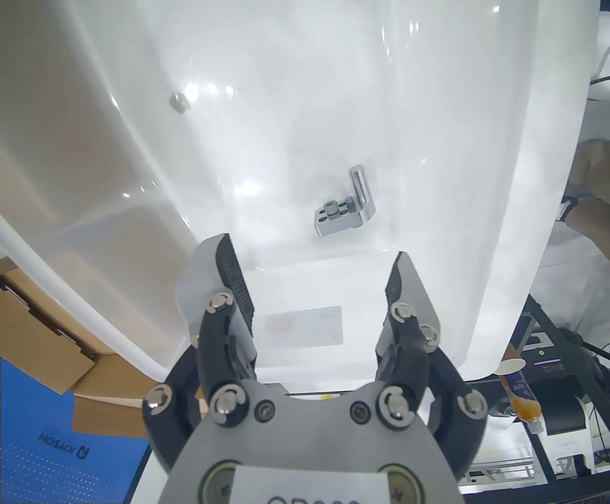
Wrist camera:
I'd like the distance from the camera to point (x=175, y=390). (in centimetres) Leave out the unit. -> 7.3
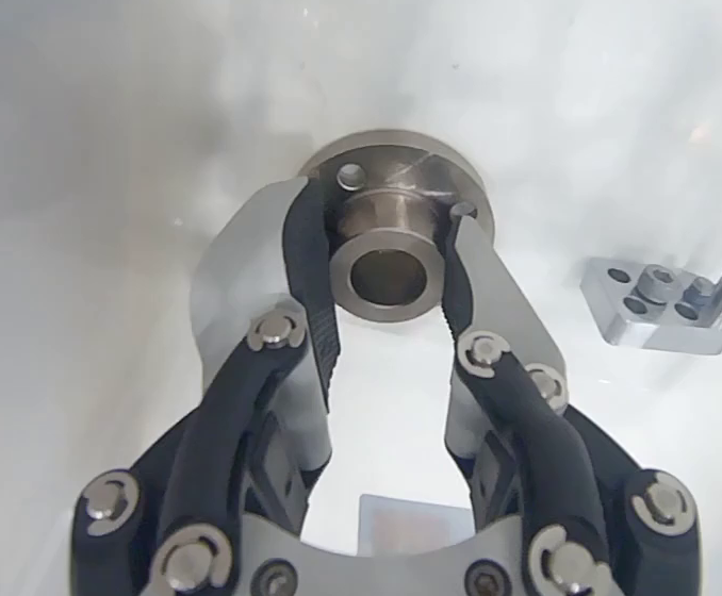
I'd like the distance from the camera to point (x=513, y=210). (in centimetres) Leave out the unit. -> 13.8
